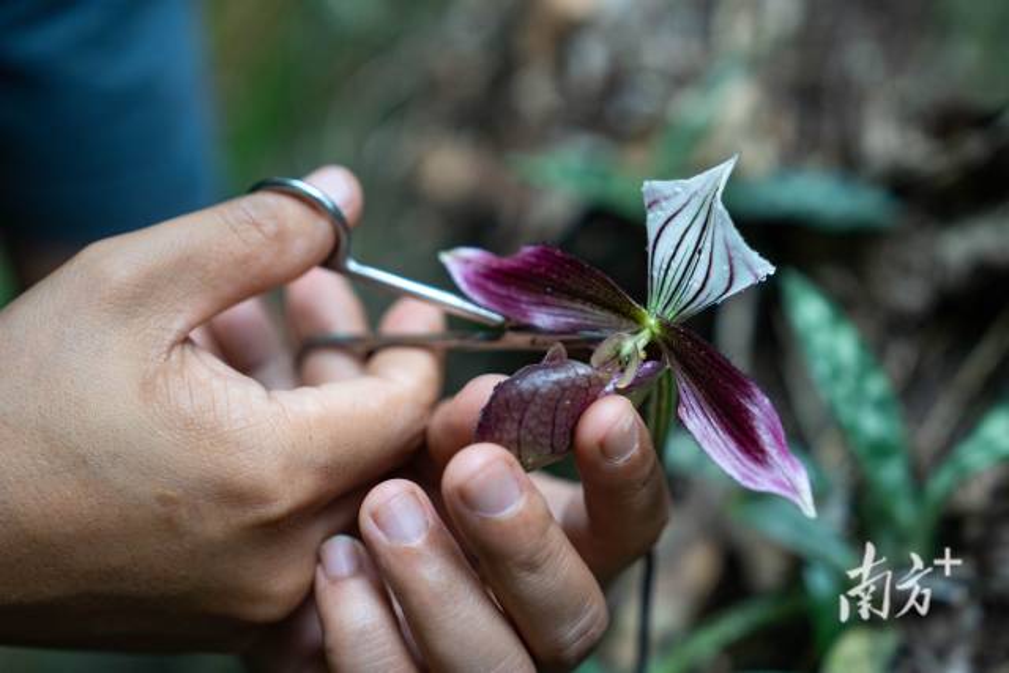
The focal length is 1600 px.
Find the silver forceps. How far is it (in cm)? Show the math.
Pixel: (420, 292)
Edge pixels: (253, 191), (590, 345)
Apparent size = √((590 - 253)² + (345 - 191)²) = 371 px
Physical size ≈ 9.2 cm
Distance from the camera = focal length × physical size / apparent size = 1600 × 9.2 / 371 = 39.7 cm
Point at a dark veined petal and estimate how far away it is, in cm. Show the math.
Pixel: (543, 289)
Edge pixels: (442, 260), (644, 316)
Apparent size = √((644 - 442)² + (316 - 260)²) = 210 px
Physical size ≈ 5.0 cm
Distance from the camera = focal length × physical size / apparent size = 1600 × 5.0 / 210 = 38.1 cm
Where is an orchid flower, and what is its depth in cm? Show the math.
Pixel: (637, 338)
Edge pixels: (442, 259), (807, 476)
Apparent size = √((807 - 442)² + (476 - 259)²) = 425 px
Physical size ≈ 9.5 cm
Distance from the camera = focal length × physical size / apparent size = 1600 × 9.5 / 425 = 35.8 cm
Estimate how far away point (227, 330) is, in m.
0.456
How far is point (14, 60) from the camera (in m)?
0.562
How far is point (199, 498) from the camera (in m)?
0.363
